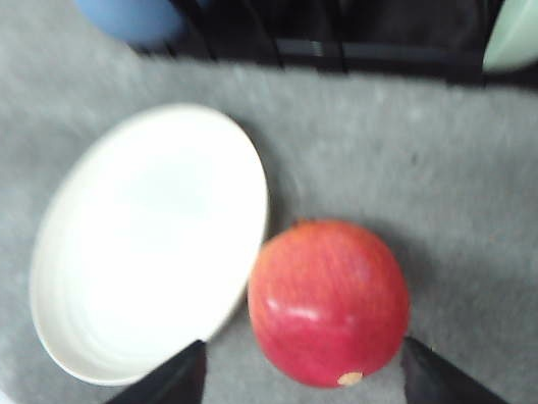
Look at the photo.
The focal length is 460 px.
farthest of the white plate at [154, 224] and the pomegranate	white plate
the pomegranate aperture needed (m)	0.07
